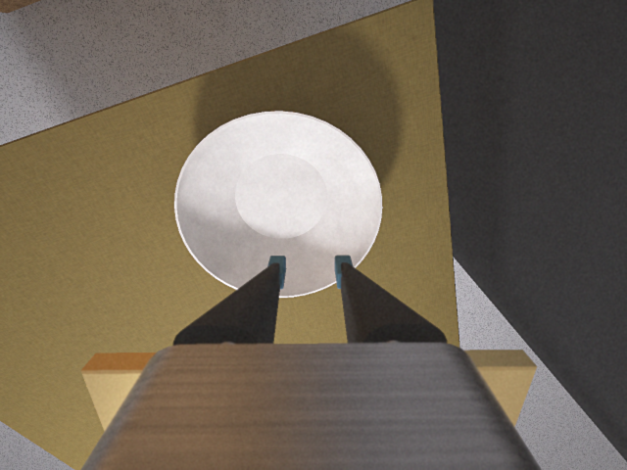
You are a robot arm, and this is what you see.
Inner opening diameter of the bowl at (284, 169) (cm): 24.3
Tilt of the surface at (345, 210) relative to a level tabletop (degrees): 34
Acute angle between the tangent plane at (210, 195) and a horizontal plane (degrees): 37
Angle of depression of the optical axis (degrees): 60
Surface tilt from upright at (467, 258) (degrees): 0
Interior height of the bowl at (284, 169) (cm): 6.2
